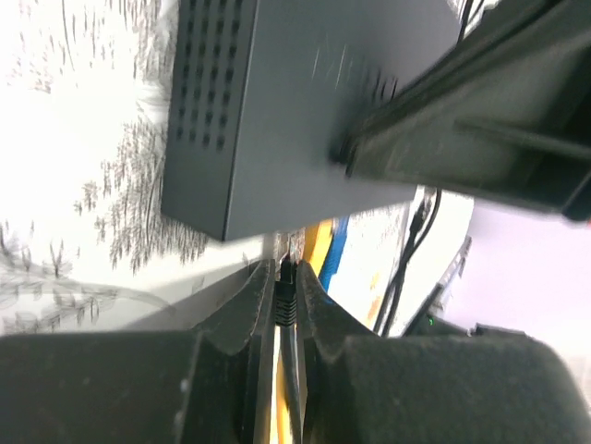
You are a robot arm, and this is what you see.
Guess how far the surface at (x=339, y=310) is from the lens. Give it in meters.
The camera is 0.091 meters from the surface at (x=339, y=310).
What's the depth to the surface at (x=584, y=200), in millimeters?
Roughly 120 millimeters.
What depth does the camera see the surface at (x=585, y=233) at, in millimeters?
Looks like 607 millimeters.
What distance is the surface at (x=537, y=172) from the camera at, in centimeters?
It's 12.7 centimeters away.
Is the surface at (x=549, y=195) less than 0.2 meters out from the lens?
Yes
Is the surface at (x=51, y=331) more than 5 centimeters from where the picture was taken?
Yes
